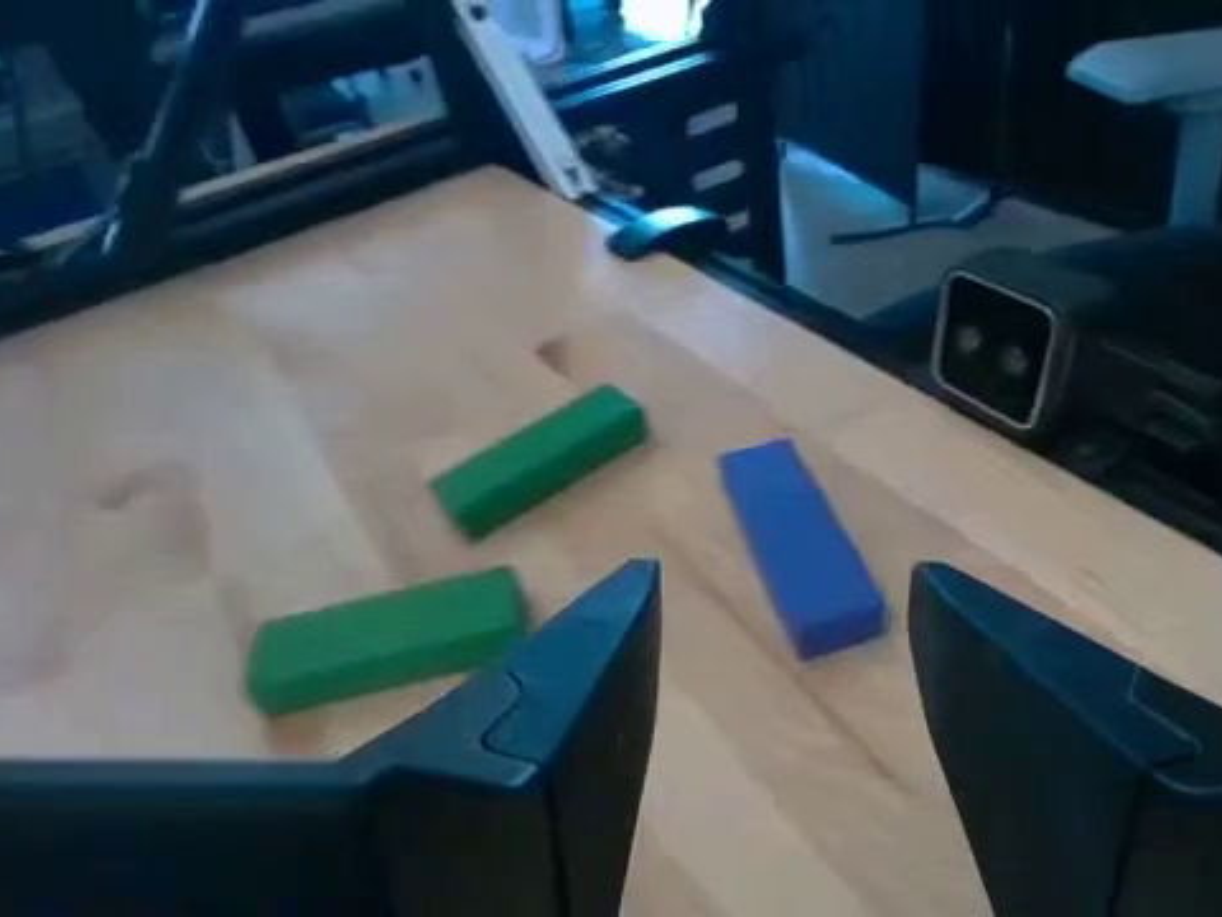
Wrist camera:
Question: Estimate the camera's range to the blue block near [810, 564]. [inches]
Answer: 8.9 in.

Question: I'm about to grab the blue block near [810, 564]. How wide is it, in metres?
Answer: 0.026 m.

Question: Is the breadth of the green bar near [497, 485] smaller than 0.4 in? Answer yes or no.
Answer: No.

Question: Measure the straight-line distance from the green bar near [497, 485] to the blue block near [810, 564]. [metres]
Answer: 0.108 m.

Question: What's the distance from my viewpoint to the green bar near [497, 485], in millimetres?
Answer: 269 mm.

